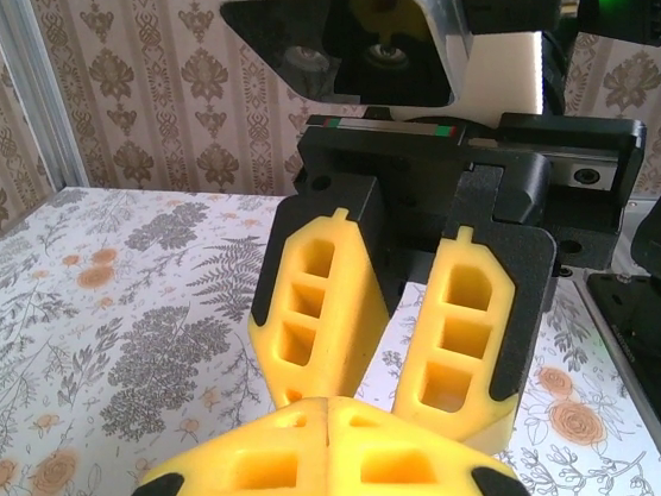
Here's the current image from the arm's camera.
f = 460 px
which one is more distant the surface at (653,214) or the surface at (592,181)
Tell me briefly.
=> That would be the surface at (653,214).
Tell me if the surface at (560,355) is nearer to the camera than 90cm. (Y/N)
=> Y
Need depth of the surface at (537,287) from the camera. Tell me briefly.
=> Around 10.5cm.
